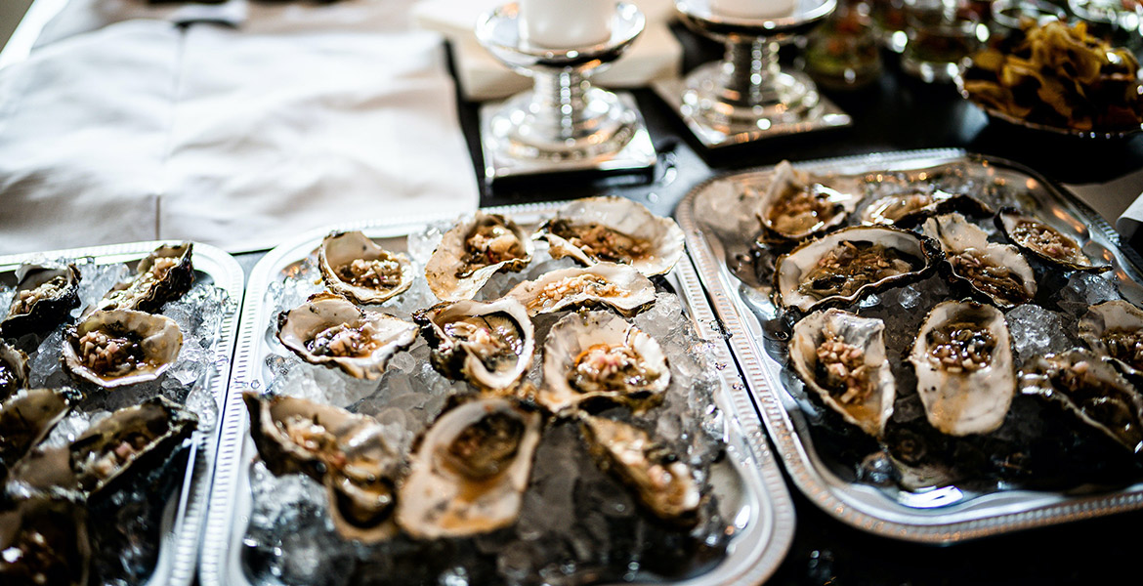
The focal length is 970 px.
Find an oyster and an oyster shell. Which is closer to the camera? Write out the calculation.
Oyster: pixel (108, 449), depth ≈ 49.5 cm
Oyster shell: pixel (851, 267), depth ≈ 59.6 cm
Depths: 49.5 < 59.6
Answer: oyster
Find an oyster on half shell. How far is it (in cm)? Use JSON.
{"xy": [613, 234], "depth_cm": 63.3}
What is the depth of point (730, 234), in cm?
66.5
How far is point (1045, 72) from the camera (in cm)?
72.0
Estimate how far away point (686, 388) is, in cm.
52.9
